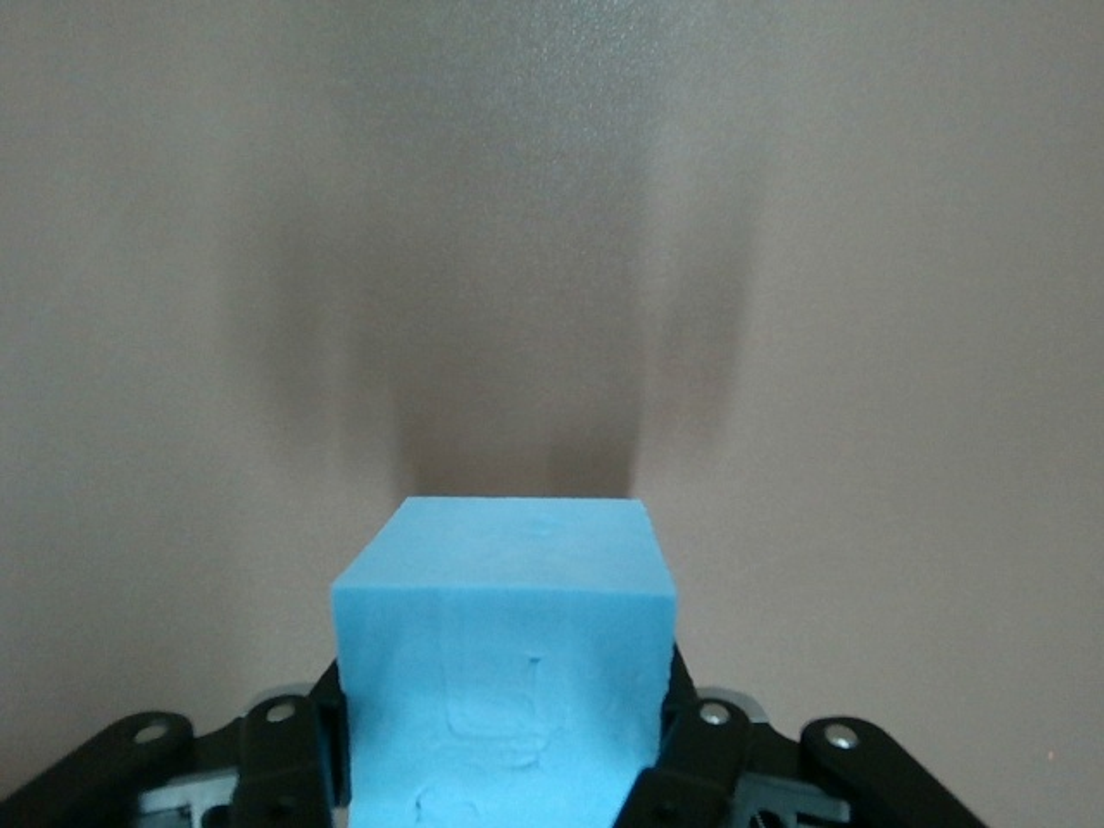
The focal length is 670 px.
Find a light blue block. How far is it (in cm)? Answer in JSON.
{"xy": [504, 621], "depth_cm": 11.6}
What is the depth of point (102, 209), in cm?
18.1
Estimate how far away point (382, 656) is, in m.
0.12
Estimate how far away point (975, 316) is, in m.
0.20
